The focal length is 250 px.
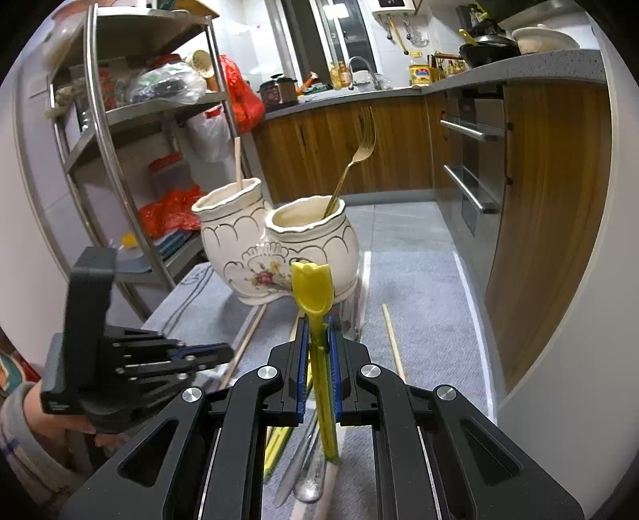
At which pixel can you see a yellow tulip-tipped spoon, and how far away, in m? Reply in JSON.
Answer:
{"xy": [312, 288], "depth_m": 0.104}

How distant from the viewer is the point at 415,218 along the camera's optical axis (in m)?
1.423

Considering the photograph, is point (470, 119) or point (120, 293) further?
point (120, 293)

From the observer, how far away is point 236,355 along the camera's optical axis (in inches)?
9.16

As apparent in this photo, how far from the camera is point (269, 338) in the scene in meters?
0.245

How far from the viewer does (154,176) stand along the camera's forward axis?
0.753 meters

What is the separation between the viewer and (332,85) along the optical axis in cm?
175.5

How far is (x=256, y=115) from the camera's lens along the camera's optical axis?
1310mm

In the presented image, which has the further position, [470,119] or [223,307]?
[470,119]

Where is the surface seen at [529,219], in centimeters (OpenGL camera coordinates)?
(43.5, 9.5, -36.7)

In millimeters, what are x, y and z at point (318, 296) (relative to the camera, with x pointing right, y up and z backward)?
(-1, -13, -103)

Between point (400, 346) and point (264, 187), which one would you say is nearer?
point (400, 346)

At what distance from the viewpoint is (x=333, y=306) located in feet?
0.863

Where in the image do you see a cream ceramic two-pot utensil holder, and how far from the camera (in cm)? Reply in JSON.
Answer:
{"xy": [247, 236], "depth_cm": 23.7}

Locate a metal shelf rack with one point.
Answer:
(120, 120)

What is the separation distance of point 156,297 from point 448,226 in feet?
4.886

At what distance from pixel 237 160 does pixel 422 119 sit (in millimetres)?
1463

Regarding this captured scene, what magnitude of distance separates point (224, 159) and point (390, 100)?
3.456 feet

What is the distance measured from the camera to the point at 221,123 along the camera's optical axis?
3.029ft

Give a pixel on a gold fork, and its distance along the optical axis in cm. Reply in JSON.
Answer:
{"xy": [359, 156], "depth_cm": 23.0}

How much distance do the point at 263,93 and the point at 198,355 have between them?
6.096 ft
